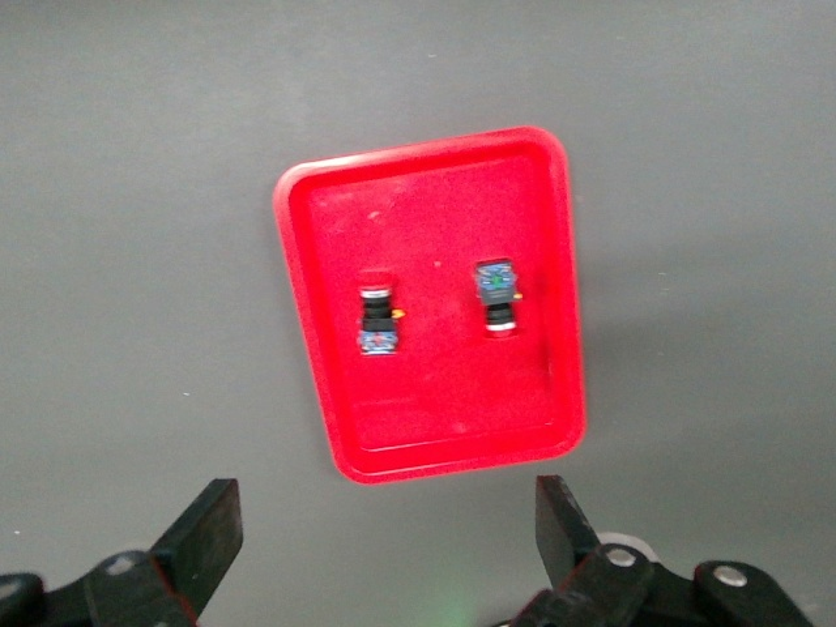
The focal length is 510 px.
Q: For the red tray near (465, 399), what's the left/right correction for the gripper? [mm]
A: 56 millimeters right, more or less.
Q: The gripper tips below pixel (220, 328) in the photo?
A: Yes.
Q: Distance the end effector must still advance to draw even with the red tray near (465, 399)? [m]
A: 0.371 meters ahead.
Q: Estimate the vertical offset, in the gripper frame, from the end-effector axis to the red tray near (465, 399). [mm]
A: Shift 55 millimeters down.
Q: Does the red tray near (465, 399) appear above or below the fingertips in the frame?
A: The red tray near (465, 399) appears above the fingertips in the frame.
